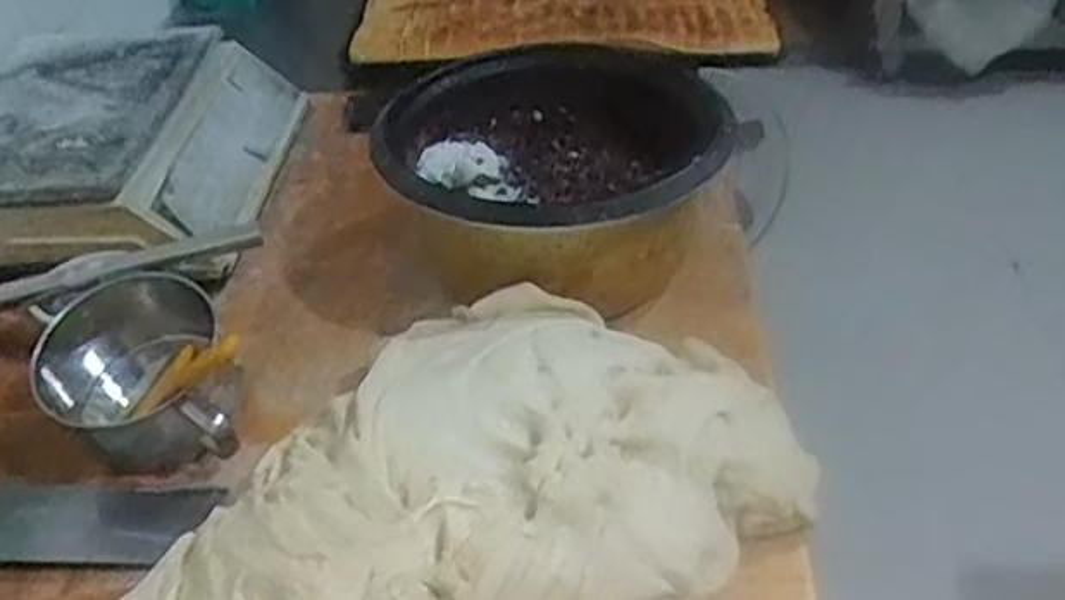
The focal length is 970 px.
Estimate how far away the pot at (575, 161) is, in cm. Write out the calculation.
Edges: (371, 135), (762, 135)
Physical size ≈ 33.4 cm
Size in pixels = 762 - 371 = 391 px
Distance = focal length × physical size / size in pixels = 970 × 33.4 / 391 = 82.9 cm
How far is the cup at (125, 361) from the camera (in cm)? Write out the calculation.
Edges: (30, 373), (240, 373)
Physical size ≈ 15.3 cm
Size in pixels = 240 - 30 = 210 px
Distance = focal length × physical size / size in pixels = 970 × 15.3 / 210 = 70.7 cm
